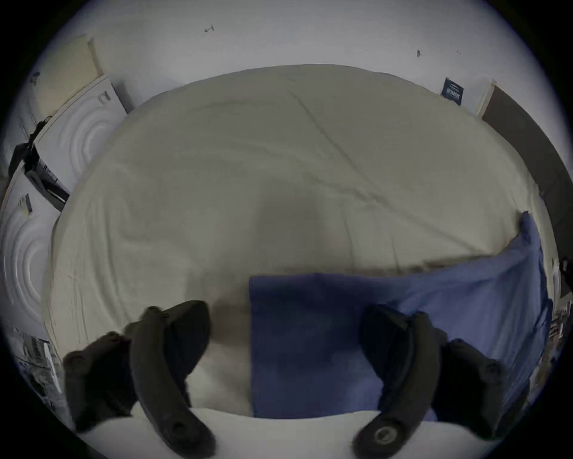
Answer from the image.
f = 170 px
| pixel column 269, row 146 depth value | 162 millimetres |
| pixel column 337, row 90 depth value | 260 millimetres |
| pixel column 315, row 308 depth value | 97 millimetres |
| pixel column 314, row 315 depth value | 95 millimetres |
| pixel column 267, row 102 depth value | 228 millimetres |
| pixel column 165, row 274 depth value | 109 millimetres |
